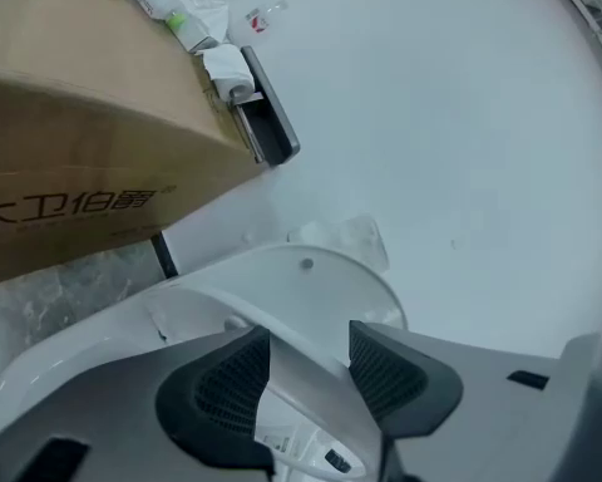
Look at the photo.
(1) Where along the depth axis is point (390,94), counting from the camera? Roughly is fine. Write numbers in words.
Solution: four hundred one millimetres
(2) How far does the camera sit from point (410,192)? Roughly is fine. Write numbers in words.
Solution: four hundred fifty-four millimetres
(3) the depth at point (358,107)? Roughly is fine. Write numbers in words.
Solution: four hundred twenty-eight millimetres
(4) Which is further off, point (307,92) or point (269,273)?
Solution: point (307,92)
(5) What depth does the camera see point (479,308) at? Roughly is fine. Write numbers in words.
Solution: four hundred sixty-three millimetres
